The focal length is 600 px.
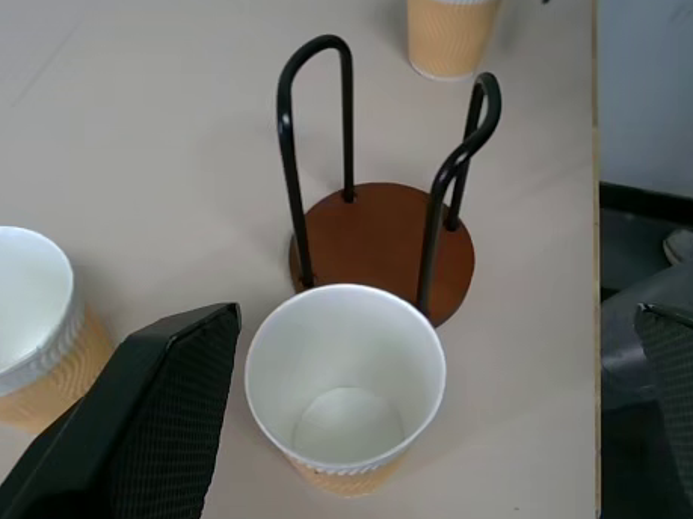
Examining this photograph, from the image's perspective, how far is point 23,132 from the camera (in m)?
0.409

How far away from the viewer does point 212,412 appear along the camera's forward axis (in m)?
0.090

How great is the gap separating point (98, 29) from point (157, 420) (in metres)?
0.476

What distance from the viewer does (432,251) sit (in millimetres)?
260

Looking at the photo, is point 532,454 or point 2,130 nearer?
point 532,454

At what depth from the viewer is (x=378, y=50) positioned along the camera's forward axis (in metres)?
0.444

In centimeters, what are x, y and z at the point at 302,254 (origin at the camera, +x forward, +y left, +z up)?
(30.1, 2.1, 0.2)

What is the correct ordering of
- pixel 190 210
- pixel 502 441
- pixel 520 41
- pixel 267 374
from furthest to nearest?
pixel 520 41 > pixel 190 210 > pixel 502 441 > pixel 267 374

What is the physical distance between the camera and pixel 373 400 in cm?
29.3

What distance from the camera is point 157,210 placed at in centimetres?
36.6

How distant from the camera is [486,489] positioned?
270 mm

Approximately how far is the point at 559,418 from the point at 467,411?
0.046 meters

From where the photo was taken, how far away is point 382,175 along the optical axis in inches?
14.76

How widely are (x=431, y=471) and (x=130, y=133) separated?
0.289m

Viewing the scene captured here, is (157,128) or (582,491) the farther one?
(157,128)

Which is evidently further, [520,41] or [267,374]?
[520,41]

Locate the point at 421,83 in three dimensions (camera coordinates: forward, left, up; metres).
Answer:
(0.423, -0.054, 0.124)

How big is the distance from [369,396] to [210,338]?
8.39 inches

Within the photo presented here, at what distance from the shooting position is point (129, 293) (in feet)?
1.093

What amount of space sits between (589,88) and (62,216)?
1.184ft

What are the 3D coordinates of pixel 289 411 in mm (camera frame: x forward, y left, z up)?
(268, 25, -69)

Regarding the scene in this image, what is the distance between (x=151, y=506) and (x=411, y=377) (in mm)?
188

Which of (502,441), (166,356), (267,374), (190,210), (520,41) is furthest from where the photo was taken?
(520,41)
